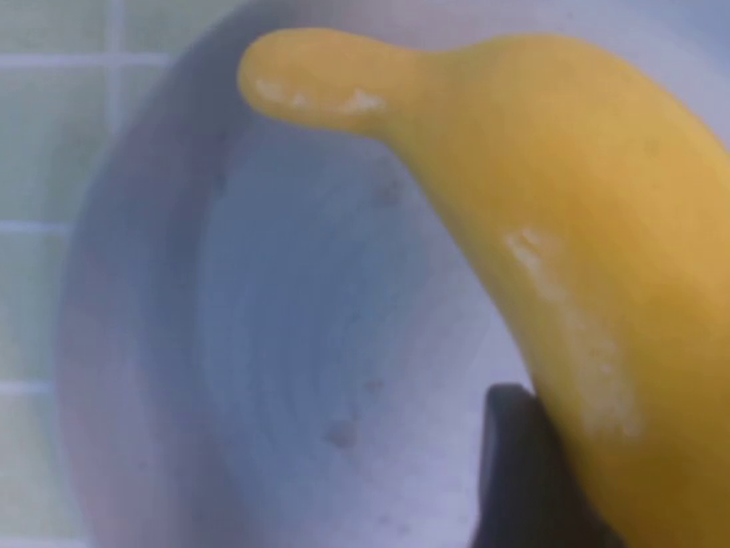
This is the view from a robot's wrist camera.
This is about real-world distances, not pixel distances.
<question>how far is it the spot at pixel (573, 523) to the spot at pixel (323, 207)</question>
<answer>13.2 cm</answer>
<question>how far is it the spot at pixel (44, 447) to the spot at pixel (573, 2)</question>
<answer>17.1 cm</answer>
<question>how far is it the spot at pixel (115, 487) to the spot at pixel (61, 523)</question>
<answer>2.3 cm</answer>
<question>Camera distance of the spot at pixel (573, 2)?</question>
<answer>19.1 cm</answer>
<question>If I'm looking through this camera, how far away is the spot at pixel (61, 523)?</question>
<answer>21.0 cm</answer>
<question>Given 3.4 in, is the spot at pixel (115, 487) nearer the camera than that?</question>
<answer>no</answer>
